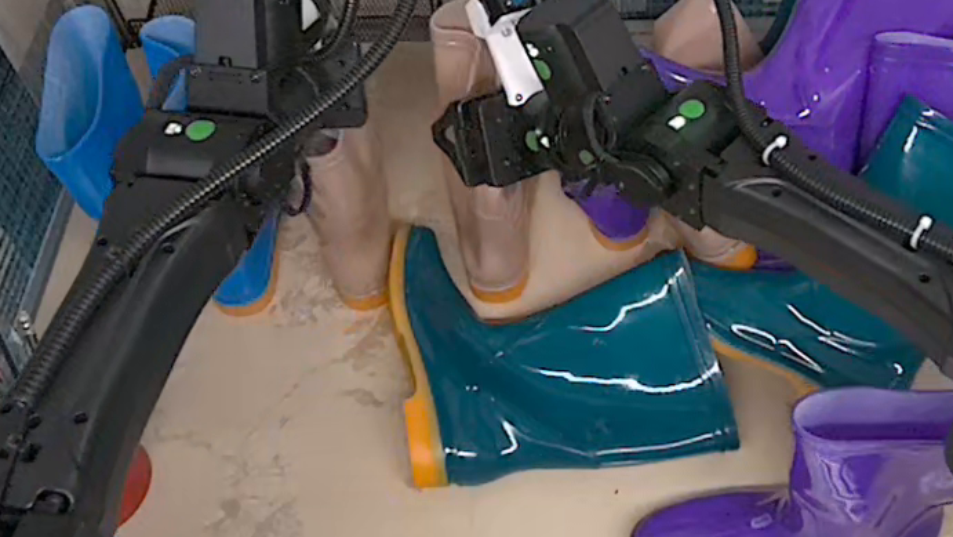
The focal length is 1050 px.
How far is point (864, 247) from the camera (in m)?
0.56
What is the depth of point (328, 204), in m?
0.83
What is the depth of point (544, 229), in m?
1.06
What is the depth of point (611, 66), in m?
0.65
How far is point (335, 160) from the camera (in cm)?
79.3
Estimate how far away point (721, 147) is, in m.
0.62
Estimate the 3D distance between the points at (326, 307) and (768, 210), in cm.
55.5
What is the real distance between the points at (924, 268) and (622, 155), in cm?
18.9
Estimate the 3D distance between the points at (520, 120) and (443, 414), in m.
0.27
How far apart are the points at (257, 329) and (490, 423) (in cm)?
26.5
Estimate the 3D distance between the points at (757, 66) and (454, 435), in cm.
39.8
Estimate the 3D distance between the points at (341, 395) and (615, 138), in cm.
44.6
